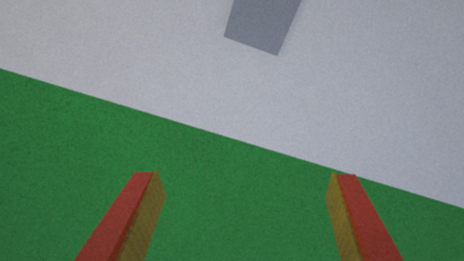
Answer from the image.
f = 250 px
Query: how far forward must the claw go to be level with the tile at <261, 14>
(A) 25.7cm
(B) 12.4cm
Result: A
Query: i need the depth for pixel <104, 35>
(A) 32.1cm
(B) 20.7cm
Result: A
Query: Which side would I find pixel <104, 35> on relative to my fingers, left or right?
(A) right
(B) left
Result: B
